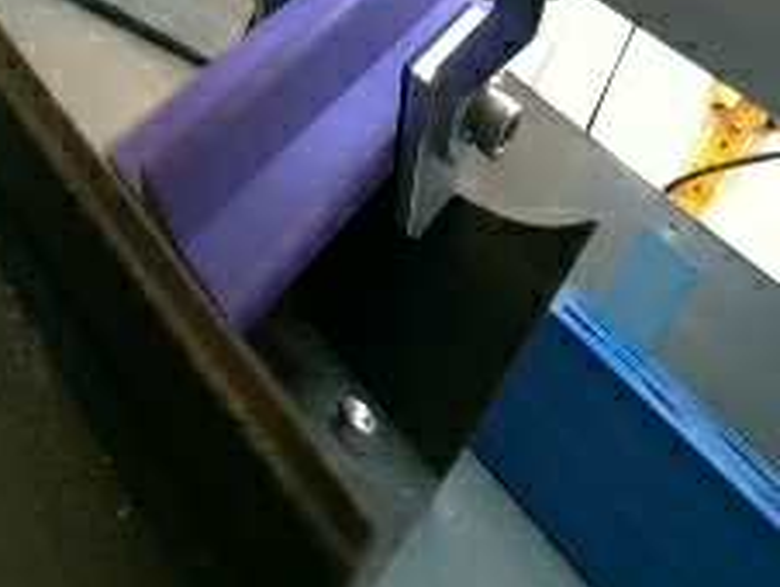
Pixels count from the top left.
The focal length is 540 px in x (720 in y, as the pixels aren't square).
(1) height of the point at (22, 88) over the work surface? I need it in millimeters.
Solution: About 36 millimeters.
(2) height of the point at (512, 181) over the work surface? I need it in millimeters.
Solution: About 72 millimeters.
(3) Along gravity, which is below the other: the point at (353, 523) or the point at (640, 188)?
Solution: The point at (353, 523).
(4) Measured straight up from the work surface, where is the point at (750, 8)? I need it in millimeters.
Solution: About 92 millimeters.
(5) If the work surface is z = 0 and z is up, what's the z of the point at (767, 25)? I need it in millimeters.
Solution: About 92 millimeters.
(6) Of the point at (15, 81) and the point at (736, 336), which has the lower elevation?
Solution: The point at (15, 81).
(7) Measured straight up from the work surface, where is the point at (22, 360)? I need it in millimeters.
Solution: About 0 millimeters.
